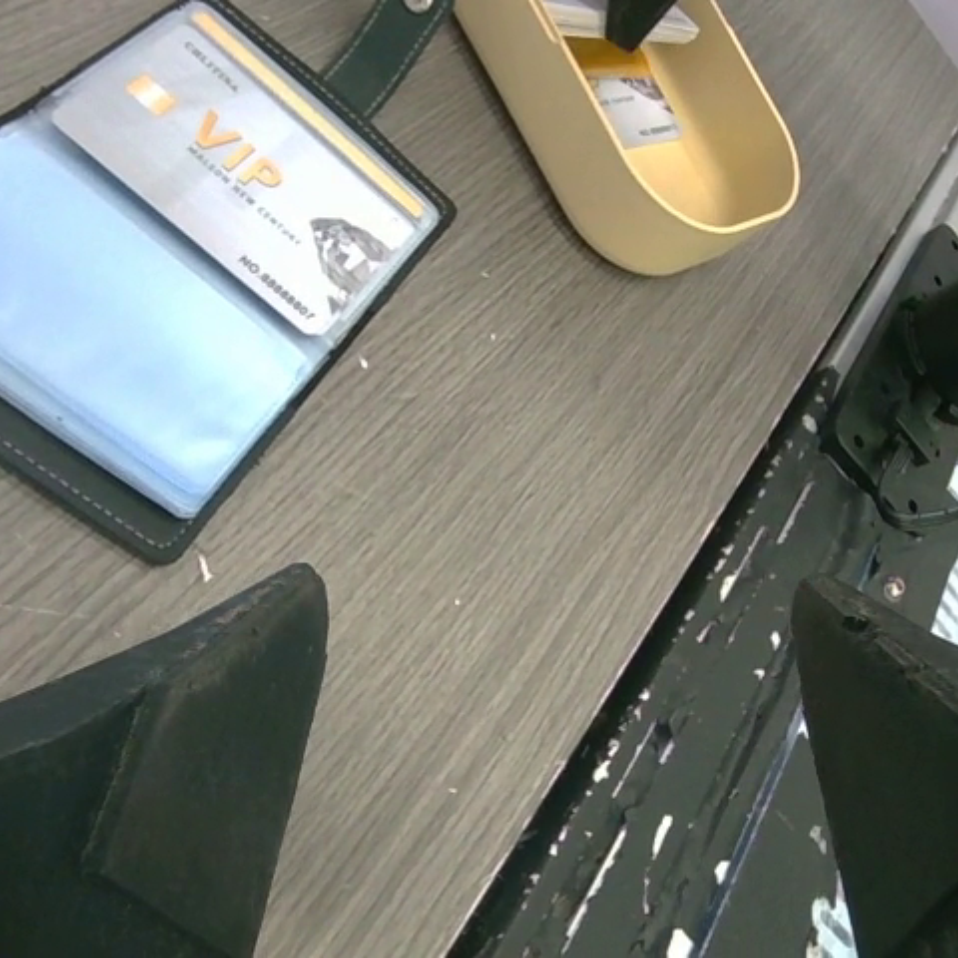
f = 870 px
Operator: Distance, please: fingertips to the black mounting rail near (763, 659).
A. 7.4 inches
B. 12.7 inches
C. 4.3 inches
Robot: A
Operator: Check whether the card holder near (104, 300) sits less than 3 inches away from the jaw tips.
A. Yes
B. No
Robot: B
